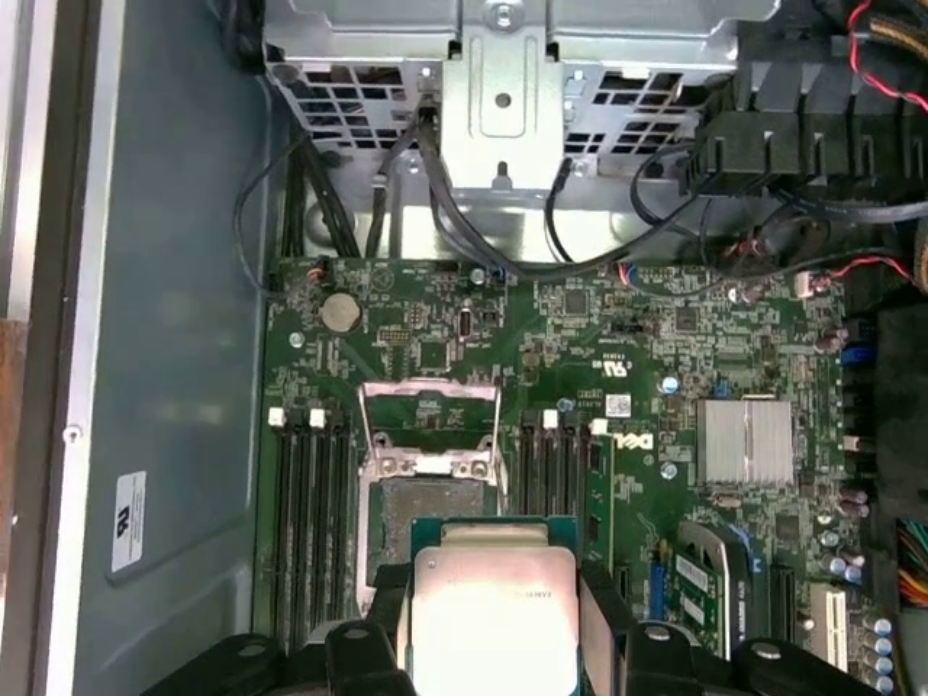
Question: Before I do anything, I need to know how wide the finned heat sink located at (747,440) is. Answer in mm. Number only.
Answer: 45

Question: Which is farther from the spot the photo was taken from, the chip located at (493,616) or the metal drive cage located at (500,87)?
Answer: metal drive cage

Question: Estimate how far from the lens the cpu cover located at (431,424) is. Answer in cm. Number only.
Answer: 29.7

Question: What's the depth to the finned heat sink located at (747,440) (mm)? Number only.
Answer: 285

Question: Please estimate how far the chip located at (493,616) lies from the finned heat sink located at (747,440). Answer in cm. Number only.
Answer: 19.5

